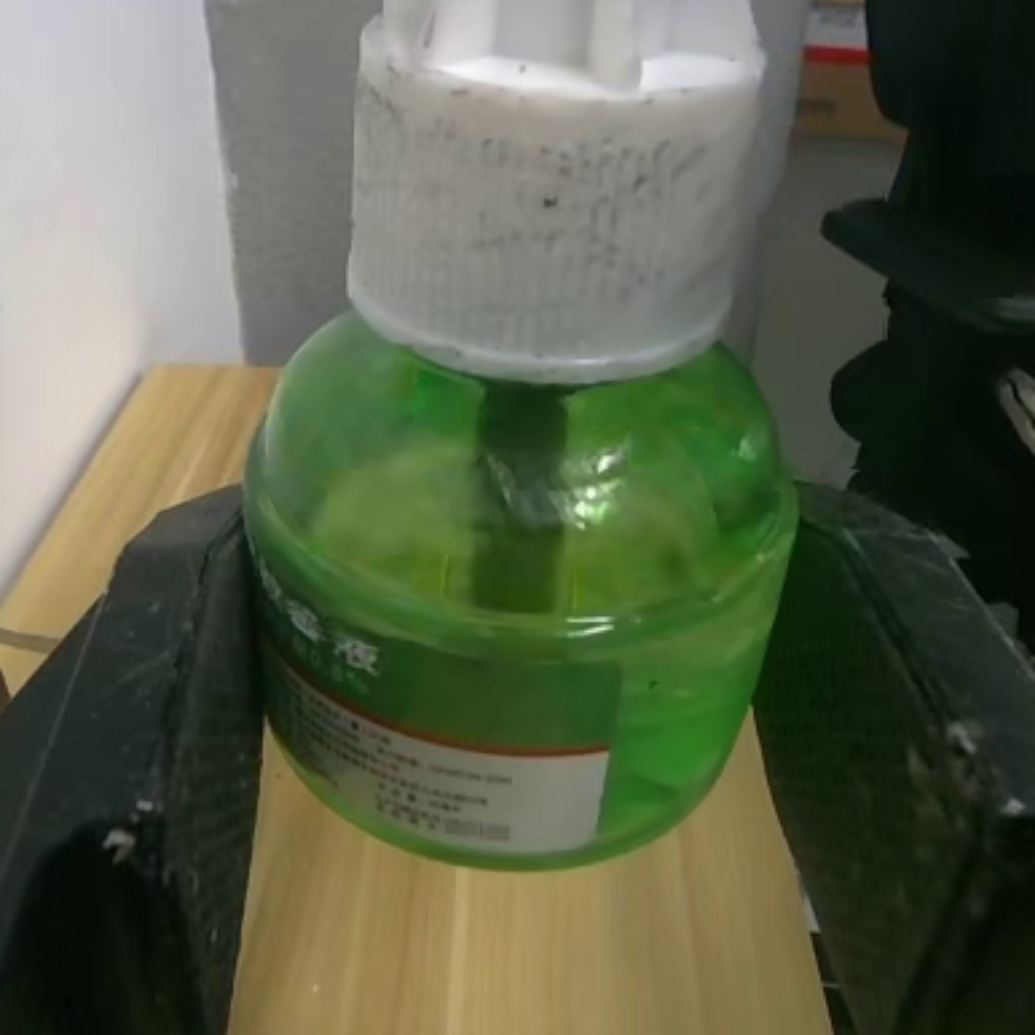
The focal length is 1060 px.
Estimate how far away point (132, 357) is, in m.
0.567
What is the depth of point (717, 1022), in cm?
27.0
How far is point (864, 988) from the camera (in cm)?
6.8
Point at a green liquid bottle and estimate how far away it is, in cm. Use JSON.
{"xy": [441, 588], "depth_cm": 6.7}
